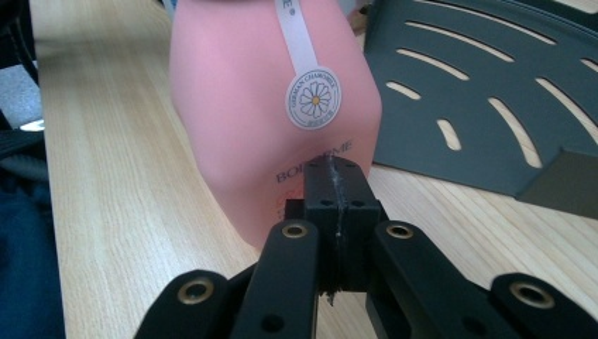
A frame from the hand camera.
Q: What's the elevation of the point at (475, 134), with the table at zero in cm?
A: 0 centimetres
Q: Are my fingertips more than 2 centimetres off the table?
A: Yep
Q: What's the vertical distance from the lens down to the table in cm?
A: 14 centimetres
